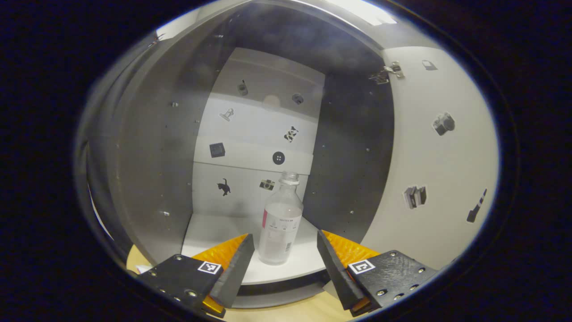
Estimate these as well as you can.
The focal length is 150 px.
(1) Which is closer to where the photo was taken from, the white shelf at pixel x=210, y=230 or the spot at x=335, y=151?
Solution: the white shelf at pixel x=210, y=230
